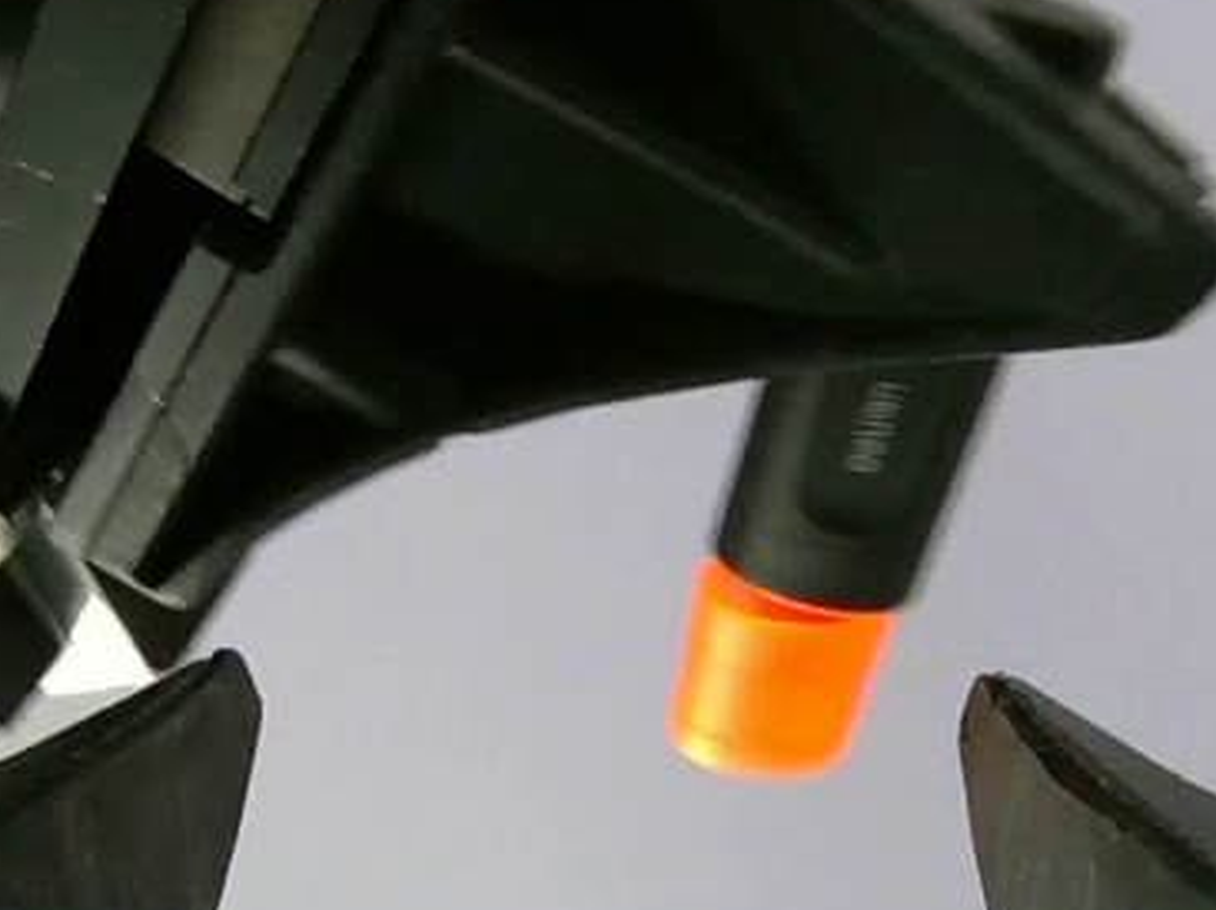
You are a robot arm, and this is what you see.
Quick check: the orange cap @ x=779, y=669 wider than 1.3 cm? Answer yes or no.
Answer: yes
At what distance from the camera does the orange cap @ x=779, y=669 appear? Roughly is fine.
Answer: 17 cm
